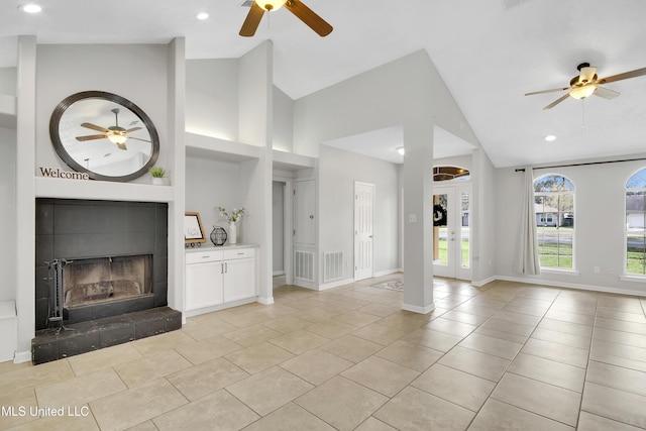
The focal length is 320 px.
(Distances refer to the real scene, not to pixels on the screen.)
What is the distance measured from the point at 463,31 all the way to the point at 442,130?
1358 millimetres

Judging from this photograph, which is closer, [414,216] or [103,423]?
[103,423]

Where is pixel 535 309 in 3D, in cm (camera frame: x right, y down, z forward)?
(312, 138, 469)

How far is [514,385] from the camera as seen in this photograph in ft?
8.36

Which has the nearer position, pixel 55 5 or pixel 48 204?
pixel 55 5

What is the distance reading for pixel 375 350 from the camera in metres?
3.17

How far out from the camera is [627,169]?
5.72 m

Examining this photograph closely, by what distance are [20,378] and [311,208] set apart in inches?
168

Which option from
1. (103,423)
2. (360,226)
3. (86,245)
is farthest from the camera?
(360,226)

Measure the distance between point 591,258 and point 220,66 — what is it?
24.6 ft

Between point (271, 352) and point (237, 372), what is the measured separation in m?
0.46

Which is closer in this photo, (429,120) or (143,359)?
(143,359)

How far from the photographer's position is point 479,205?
6.29 metres

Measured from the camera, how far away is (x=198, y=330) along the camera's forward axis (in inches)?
147

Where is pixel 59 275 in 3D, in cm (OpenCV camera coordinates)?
(-265, 60, 321)

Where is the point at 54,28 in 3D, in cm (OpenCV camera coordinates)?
(-257, -179, 305)

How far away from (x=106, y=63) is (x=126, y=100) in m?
0.44

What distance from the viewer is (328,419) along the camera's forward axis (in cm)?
210

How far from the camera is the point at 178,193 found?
393cm

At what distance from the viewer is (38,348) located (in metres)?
2.87

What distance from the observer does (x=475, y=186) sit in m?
6.34

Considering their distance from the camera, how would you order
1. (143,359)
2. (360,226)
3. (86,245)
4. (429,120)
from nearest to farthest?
(143,359) → (86,245) → (429,120) → (360,226)

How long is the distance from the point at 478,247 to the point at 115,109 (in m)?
6.36
